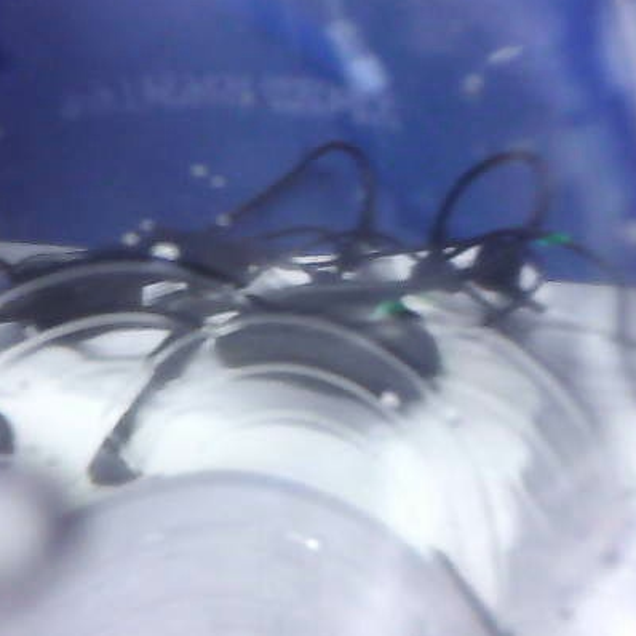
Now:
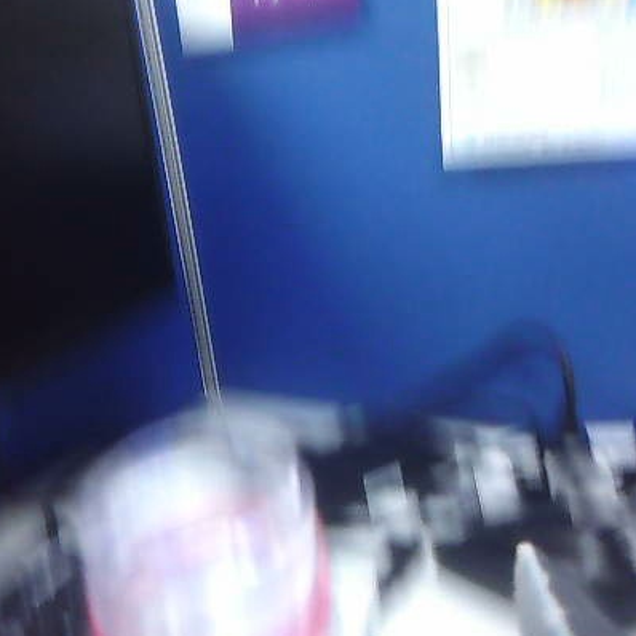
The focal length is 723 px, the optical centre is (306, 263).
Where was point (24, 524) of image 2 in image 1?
out of view
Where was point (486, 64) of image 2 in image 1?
out of view
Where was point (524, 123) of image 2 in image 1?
out of view
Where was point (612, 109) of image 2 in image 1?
out of view
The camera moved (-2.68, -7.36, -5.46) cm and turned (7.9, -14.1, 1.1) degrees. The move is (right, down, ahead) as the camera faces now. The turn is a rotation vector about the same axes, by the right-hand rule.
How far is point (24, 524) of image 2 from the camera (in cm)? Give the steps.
Match in image 1: out of view, so can't triangulate
Estimated depth ≈ 50.0 cm
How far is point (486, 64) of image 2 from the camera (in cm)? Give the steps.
Match in image 1: out of view, so can't triangulate
Estimated depth ≈ 50.8 cm
